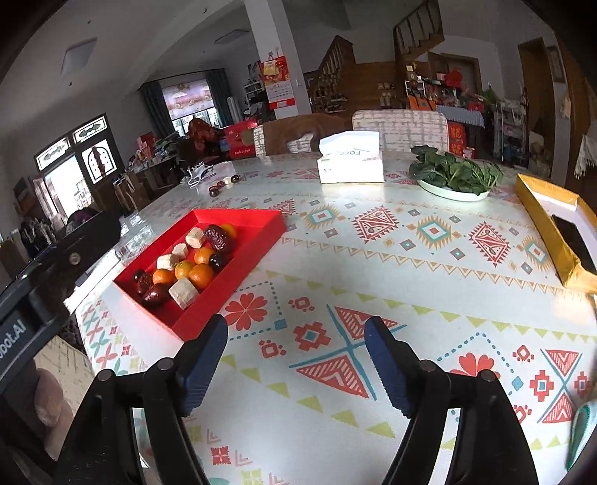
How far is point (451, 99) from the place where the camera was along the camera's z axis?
174.3cm

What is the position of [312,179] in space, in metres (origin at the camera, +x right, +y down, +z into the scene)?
(0.042, -0.187, 0.523)

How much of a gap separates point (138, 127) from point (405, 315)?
600.5 centimetres

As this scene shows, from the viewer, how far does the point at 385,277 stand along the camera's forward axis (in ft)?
0.794

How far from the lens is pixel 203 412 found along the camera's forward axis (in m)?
0.159

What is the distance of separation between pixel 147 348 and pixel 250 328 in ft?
0.472

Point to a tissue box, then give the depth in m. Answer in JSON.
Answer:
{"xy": [351, 164], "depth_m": 0.430}

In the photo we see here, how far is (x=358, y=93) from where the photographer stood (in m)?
2.957

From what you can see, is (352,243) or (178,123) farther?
(178,123)

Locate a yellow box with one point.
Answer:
(548, 222)

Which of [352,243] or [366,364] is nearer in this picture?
[366,364]

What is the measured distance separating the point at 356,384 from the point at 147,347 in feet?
0.801

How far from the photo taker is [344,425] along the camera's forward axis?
135 mm

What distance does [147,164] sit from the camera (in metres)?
3.397

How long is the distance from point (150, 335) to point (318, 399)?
22.4cm

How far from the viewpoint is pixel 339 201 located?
1.326 feet

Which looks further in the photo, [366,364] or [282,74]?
[282,74]

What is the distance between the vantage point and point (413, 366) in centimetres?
6.9

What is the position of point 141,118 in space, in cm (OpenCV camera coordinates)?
(-360.0, -326.6, 372.0)
